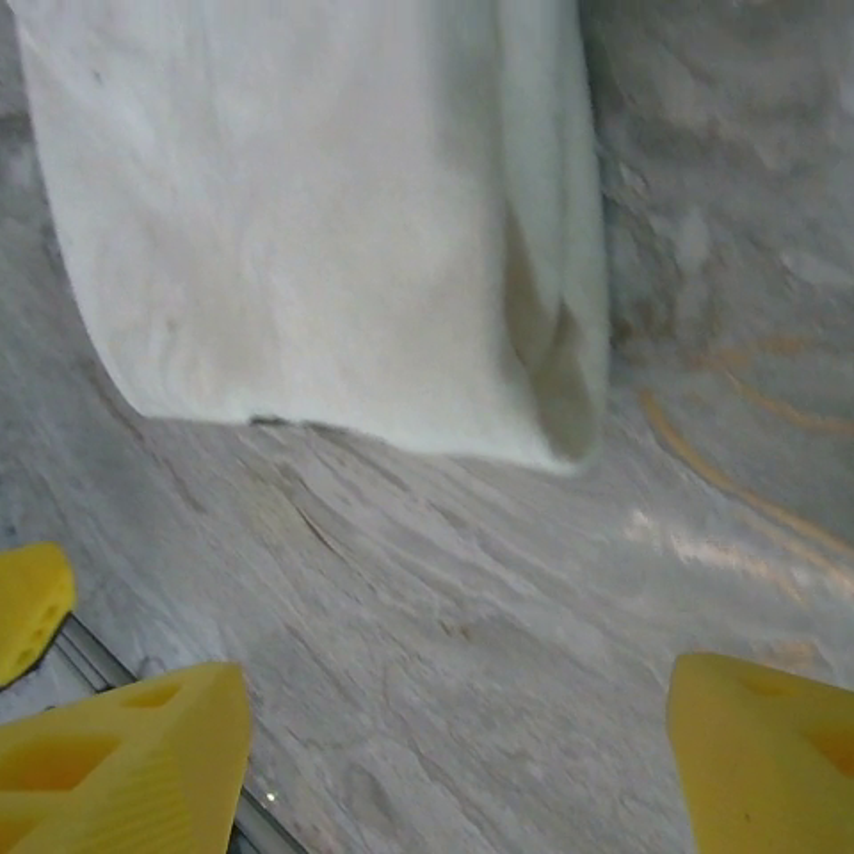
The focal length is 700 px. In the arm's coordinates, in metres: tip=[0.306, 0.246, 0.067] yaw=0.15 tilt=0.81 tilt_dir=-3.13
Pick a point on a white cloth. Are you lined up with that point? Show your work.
White cloth: pixel (328, 217)
Going straight down, the gripper lands at: (660, 550)
Gap right in the image ≈ -0.051 m
Gap up in the image ≈ 0.059 m
Image right, in the arm's axes = (cos(yaw), sin(yaw)) = (cos(0.15), sin(0.15)) = (0.989, 0.149)
Image up, in the arm's axes = (-sin(yaw), cos(yaw)) = (-0.149, 0.989)
Move = gap right · image right + gap up · image up = -0.051 · (0.989, 0.149) + 0.059 · (-0.149, 0.989) = (-0.059, 0.051) m
Target = tip + move = (0.306, 0.246) + (-0.059, 0.051) = (0.247, 0.297) m
Distance to move = √((-0.059)² + 0.051²) = 0.078 m
Lined up (within 0.02 m)? 0.078 ≥ 0.02, so no
